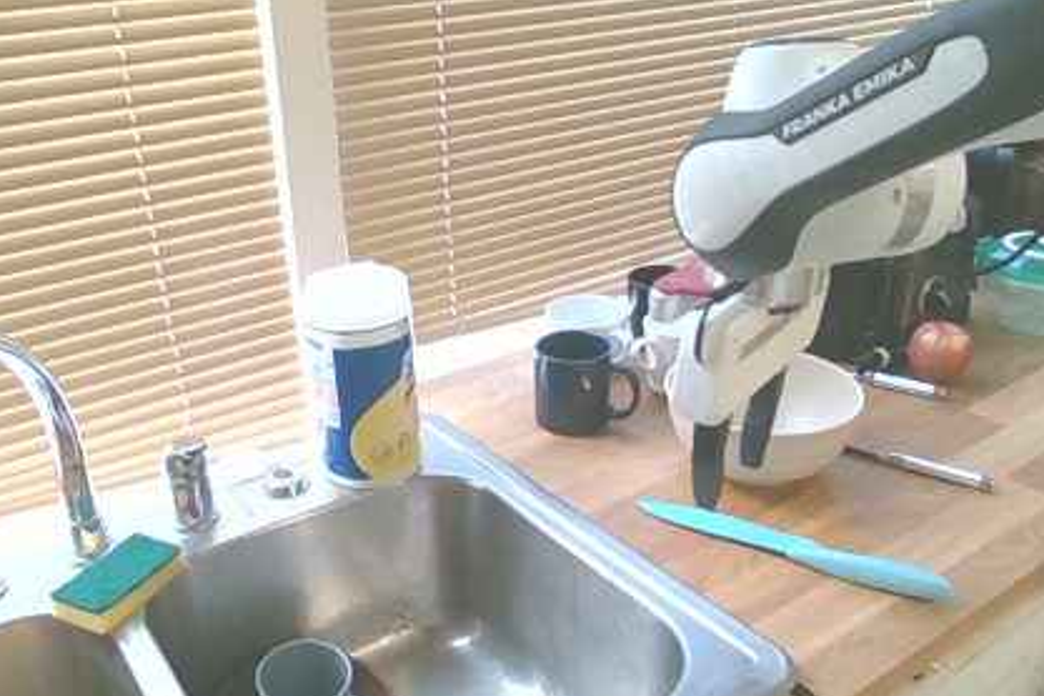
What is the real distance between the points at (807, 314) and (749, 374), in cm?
10.6
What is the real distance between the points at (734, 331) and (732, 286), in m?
0.034
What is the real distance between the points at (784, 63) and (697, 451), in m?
0.287
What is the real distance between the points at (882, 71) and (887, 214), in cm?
12.7
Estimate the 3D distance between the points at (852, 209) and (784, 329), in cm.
20.7
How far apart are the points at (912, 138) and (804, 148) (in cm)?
6.1
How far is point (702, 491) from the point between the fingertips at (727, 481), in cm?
5.1
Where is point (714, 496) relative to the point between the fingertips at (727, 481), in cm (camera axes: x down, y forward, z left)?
0.5, -4.6, 2.4
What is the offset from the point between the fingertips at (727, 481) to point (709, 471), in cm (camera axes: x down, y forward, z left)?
-1.6, -5.5, 3.1
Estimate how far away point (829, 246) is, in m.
0.576
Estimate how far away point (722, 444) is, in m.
0.738
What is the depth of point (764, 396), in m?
0.805
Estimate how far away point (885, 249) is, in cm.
59.9
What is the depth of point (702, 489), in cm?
76.4
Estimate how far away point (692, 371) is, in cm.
68.3
